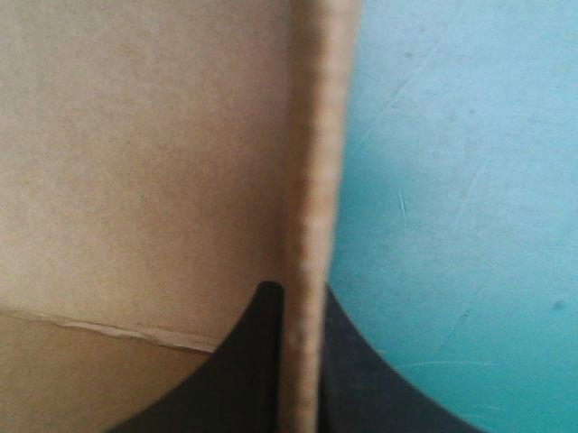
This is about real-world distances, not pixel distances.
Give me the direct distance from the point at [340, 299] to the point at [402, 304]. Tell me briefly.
Close to 2.6 cm.

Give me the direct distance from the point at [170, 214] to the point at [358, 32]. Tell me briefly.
Close to 10.0 cm.

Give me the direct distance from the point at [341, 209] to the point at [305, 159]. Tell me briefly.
Close to 2.6 cm.

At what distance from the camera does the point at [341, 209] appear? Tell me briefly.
Somewhere near 18.0 cm.

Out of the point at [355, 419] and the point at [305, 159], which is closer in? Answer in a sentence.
It's the point at [355, 419].

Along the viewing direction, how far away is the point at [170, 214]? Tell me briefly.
Depth: 17.7 cm.

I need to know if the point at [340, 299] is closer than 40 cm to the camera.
Yes

